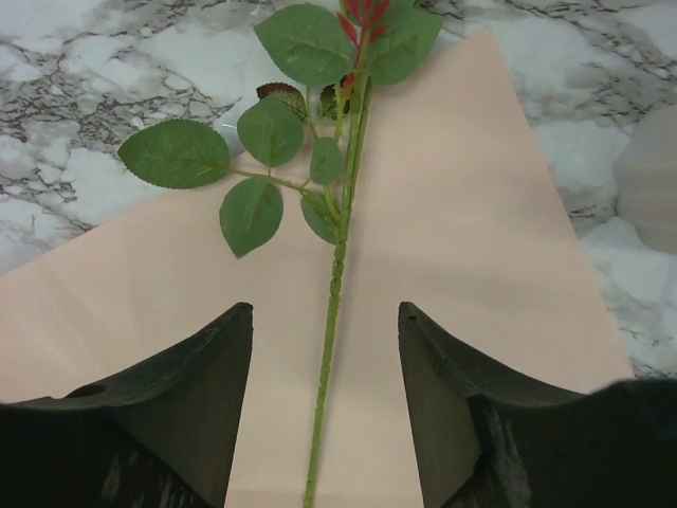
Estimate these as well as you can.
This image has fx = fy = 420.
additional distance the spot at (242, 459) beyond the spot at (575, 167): 0.036 m
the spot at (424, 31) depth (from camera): 0.184 m
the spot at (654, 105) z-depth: 0.204 m
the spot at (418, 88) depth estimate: 0.210 m
